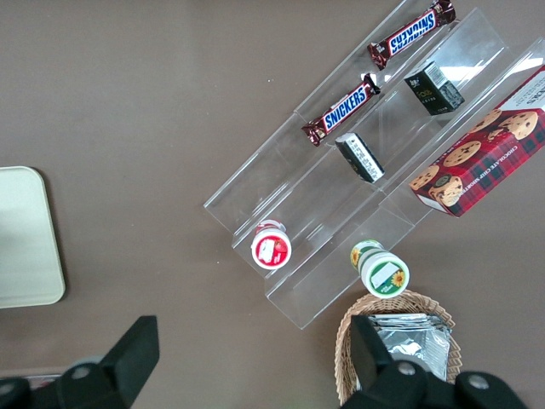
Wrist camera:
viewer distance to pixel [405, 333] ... 57.2 cm
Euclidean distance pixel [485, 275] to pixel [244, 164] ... 48.6 cm
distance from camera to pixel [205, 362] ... 64.4 cm
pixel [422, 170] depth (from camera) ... 49.4 cm
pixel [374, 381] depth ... 10.0 cm
